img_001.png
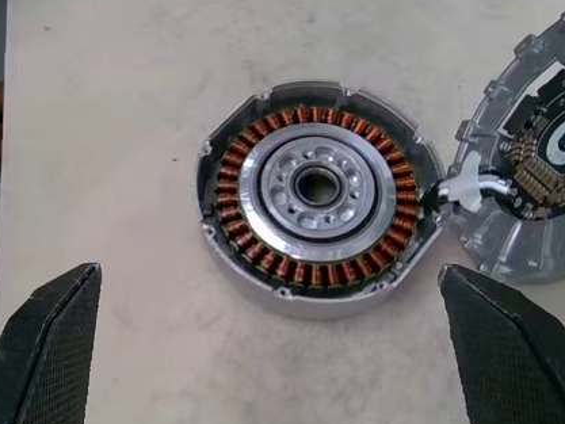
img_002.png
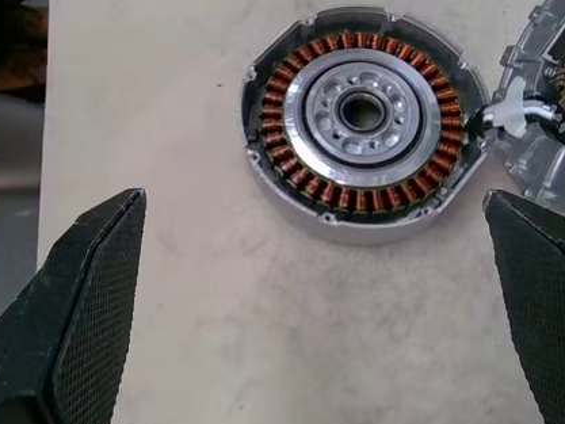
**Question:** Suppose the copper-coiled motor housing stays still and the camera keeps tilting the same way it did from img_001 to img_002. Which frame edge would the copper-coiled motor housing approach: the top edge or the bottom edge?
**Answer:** The top edge.

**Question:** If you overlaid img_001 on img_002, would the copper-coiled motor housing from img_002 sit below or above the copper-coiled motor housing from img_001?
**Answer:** Above.

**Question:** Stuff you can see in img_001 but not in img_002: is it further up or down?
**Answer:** Up.

